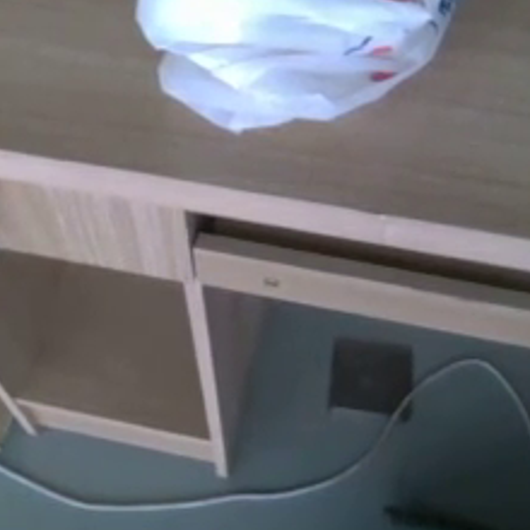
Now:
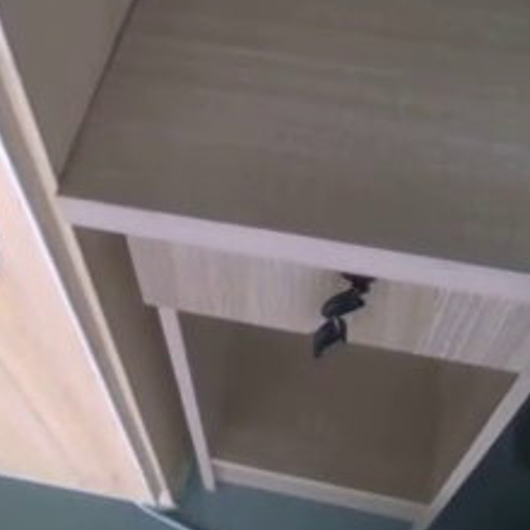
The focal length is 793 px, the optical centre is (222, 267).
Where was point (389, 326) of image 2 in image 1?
[30, 231]
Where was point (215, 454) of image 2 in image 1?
[18, 393]
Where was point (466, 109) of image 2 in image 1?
[69, 25]
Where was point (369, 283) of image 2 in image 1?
out of view
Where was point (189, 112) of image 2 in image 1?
out of view
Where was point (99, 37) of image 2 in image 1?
out of view
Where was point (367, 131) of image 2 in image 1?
out of view
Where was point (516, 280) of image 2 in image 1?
[65, 167]
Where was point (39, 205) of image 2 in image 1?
out of view
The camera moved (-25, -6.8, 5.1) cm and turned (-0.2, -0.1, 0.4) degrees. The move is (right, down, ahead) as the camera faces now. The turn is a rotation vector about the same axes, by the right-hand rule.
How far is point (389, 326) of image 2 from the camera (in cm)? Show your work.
Same point in image 1: (30, 231)
Lens distortion: small
Without the rotation = (30, 231) rotated by (0.2, 0.1, -0.4) degrees = (31, 230)
Parallax in x = 31 − 389 = -358 px
Pixels from centre = 31 − 222 = -191 px
Depth = (focal length × move right − pixels from centre × move ahead) / parallax = (793 × (-25) − (-191) × 5.1) / (-358) = (-19825 − (-974.1)) / (-358) = -18850.9 / (-358) = 52.7 cm
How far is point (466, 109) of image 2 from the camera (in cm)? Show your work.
Same point in image 1: (69, 25)
Lens distortion: small
Without the rotation = (69, 25) rotated by (0.2, 0.1, -0.4) degrees = (69, 23)
Parallax in x = 69 − 466 = -397 px
Pixels from centre = 69 − 222 = -153 px
Depth = (focal length × move right − pixels from centre × move ahead) / parallax = (793 × (-25) − (-153) × 5.1) / (-397) = (-19825 − (-780.3)) / (-397) = -19044.7 / (-397) = 48.0 cm
